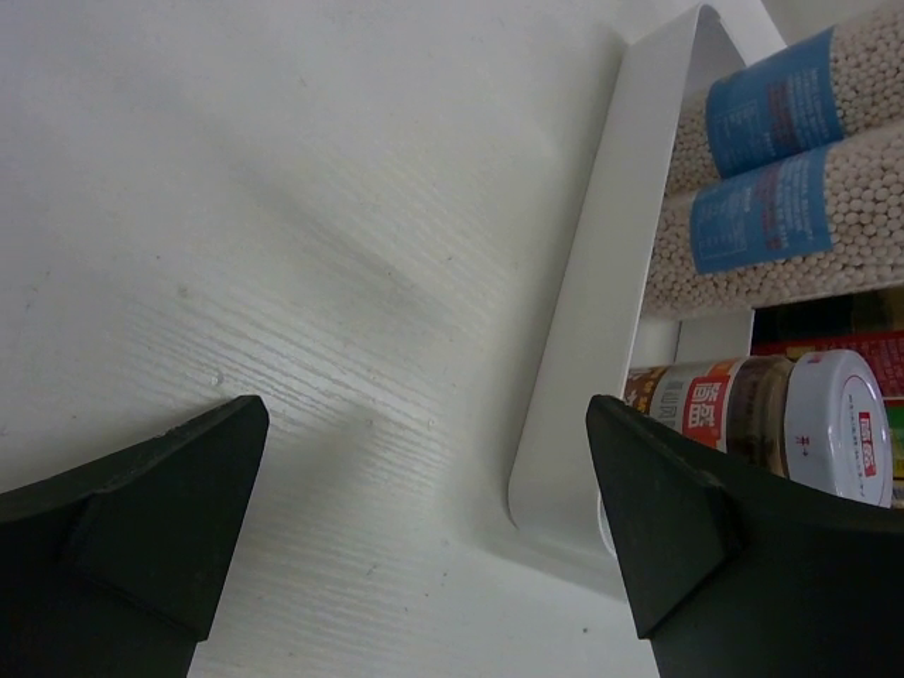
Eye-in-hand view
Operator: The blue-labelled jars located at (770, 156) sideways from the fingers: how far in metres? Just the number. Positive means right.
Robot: +0.148
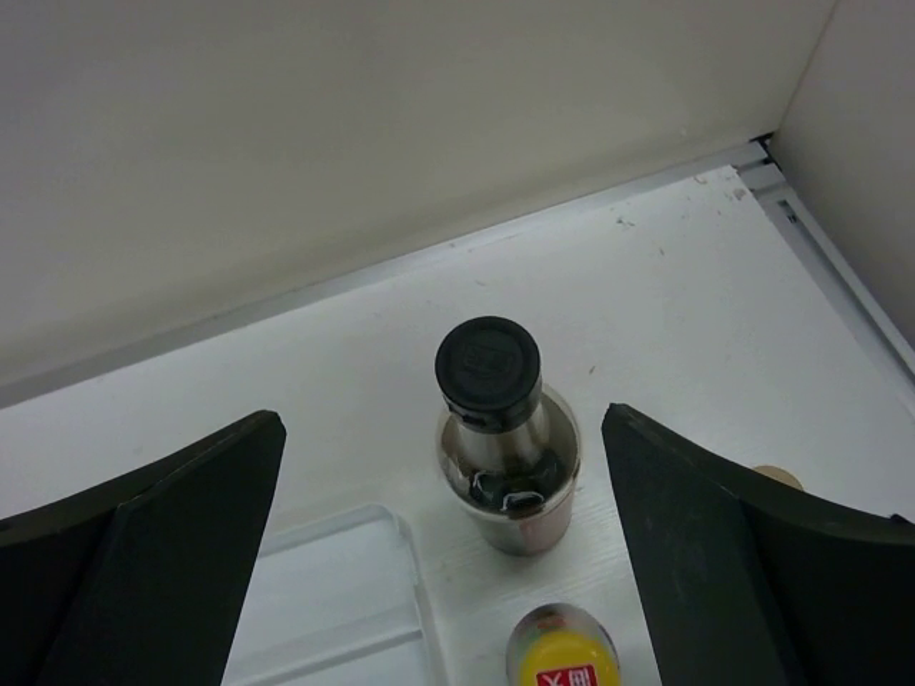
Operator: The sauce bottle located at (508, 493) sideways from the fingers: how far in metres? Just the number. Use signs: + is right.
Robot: +0.023
